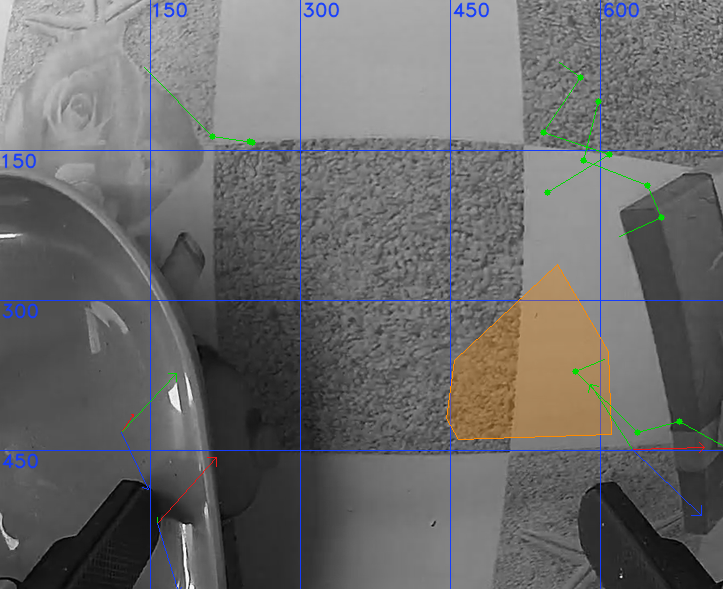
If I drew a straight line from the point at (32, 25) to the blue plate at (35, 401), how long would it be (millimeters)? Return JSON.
{"result_mm": 109}
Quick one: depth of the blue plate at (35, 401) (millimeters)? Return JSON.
{"result_mm": 118}
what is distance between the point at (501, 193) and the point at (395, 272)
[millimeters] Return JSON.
{"result_mm": 30}
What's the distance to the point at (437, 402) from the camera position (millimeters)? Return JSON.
{"result_mm": 115}
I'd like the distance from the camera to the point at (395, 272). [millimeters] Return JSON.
{"result_mm": 113}
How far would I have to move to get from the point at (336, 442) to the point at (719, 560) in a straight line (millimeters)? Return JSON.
{"result_mm": 126}
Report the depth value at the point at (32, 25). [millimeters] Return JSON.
{"result_mm": 108}
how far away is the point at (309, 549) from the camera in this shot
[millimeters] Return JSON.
{"result_mm": 121}
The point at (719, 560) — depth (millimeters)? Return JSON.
{"result_mm": 111}
